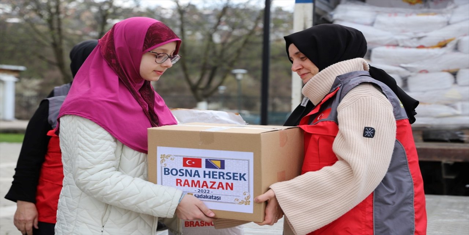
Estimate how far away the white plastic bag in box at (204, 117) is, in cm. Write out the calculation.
Endpoints: (173, 115), (242, 117)
True size ≈ 36.4 cm
Size in the image = sqrt((242 - 173)^2 + (117 - 115)^2) = 69 px
Focal length ≈ 480 px
Distance from the camera = focal length * true size / size in the image = 480 * 36.4 / 69 = 253.2 cm
